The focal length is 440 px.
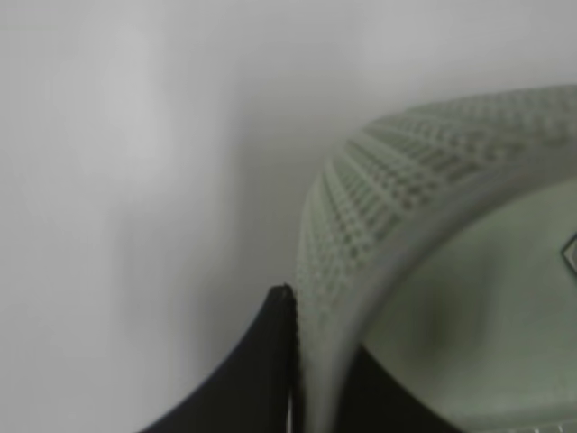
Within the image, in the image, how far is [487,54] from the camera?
0.559 feet

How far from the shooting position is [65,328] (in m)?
0.189

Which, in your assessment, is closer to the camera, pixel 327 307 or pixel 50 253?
pixel 327 307

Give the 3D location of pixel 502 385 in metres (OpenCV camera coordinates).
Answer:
(0.083, 0.071, 0.173)

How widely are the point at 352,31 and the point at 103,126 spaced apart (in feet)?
0.322

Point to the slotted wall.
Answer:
(379,189)

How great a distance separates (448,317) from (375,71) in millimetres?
95

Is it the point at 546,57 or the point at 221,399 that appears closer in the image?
the point at 221,399

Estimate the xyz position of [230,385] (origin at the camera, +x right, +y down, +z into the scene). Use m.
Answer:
(-0.010, 0.030, 0.074)

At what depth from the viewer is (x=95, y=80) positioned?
0.161 metres

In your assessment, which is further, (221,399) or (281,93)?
(281,93)

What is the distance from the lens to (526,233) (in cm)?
15.6

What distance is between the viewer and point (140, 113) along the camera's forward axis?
0.166 meters

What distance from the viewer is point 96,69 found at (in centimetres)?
16.0

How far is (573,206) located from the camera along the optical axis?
153mm

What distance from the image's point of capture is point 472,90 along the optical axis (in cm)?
17.4

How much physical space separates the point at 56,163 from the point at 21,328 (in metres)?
0.075

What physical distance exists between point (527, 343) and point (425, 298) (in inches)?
1.75
